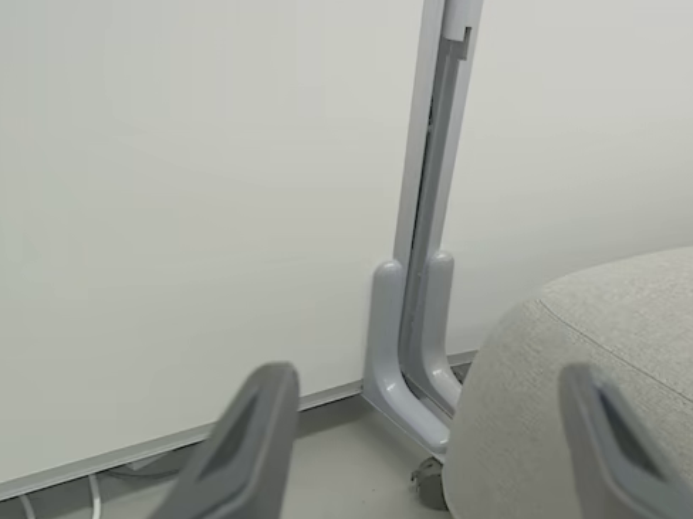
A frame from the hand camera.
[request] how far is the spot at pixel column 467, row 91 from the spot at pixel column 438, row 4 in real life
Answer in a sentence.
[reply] My estimate is 10.1 centimeters.
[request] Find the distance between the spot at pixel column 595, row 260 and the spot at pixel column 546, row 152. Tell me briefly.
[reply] Estimated: 24.5 centimeters.
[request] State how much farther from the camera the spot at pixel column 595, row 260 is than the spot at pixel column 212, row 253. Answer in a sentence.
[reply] My estimate is 34.0 centimeters.
